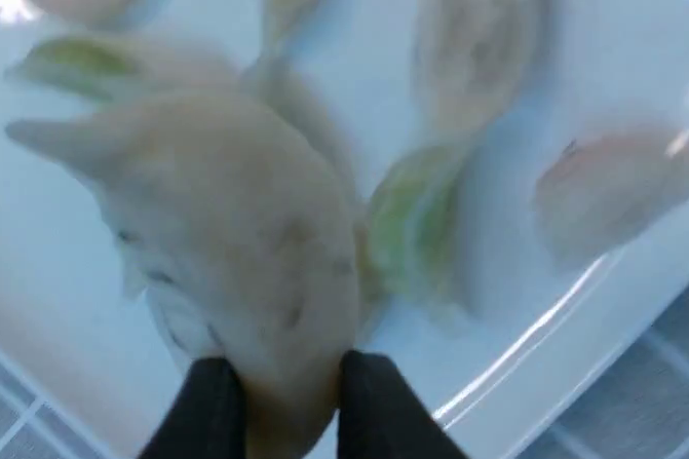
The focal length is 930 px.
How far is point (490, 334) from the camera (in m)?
0.252
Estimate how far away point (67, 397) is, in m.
0.280
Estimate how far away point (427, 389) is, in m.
0.254
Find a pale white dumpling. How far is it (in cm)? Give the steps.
Position in the image: (621, 179)
Edge pixels: (593, 141), (643, 232)
Span in the image = √((643 - 593)² + (232 - 141)²) = 104 px
Real span ≈ 2.6 cm
Distance from the camera = focal length · real span / span in the image = 930 · 2.6 / 104 = 23.2 cm
